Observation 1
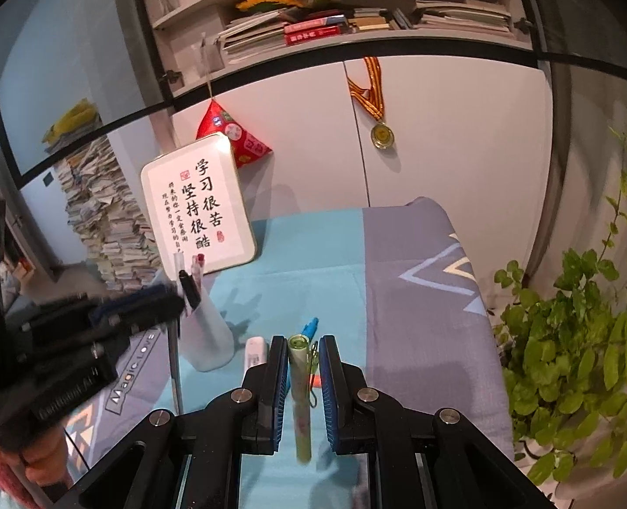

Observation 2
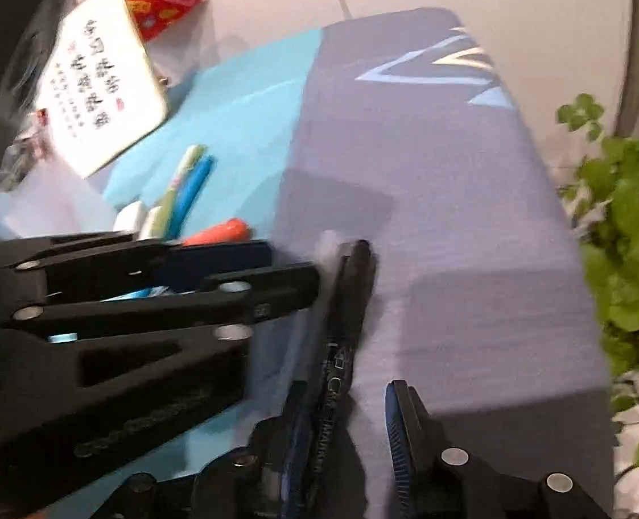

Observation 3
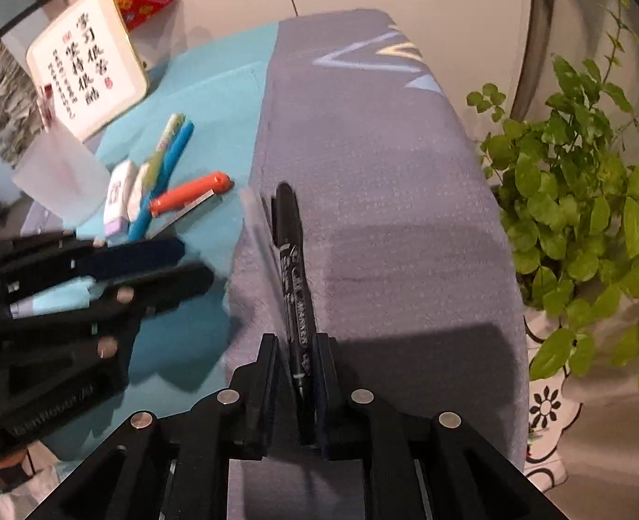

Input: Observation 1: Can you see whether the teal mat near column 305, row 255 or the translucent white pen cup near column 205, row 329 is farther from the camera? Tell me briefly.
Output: The teal mat, by depth.
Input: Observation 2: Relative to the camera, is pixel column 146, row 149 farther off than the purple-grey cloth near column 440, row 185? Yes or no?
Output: Yes.
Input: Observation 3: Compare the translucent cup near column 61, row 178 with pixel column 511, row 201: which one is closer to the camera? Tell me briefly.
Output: the translucent cup near column 61, row 178
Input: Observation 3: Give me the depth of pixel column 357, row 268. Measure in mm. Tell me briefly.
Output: About 142 mm from the camera.
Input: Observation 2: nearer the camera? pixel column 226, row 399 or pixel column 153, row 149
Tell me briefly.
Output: Pixel column 226, row 399.
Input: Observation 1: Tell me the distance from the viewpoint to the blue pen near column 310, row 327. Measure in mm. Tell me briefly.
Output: I'd estimate 320 mm.
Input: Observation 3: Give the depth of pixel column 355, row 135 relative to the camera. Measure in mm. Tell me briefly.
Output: Somewhere near 184 mm.
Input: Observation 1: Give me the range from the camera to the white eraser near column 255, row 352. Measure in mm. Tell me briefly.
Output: Looks like 291 mm.
